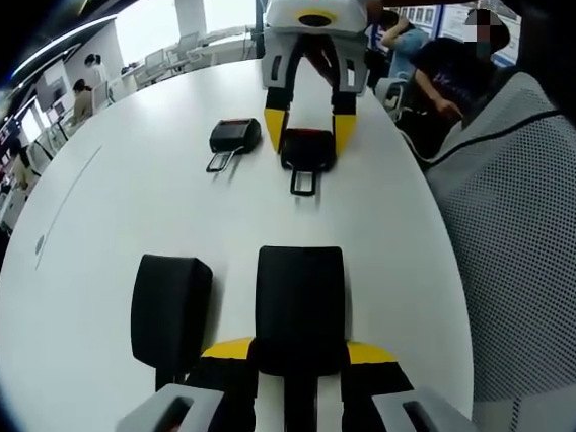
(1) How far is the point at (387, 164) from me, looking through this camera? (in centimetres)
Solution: 21.4 centimetres
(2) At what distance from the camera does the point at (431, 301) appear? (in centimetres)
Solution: 12.7 centimetres
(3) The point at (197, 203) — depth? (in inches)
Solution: 7.5 inches
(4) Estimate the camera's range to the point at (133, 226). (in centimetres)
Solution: 17.8 centimetres
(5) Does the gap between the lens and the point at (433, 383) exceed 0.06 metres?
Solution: Yes
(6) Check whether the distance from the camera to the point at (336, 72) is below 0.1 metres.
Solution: No
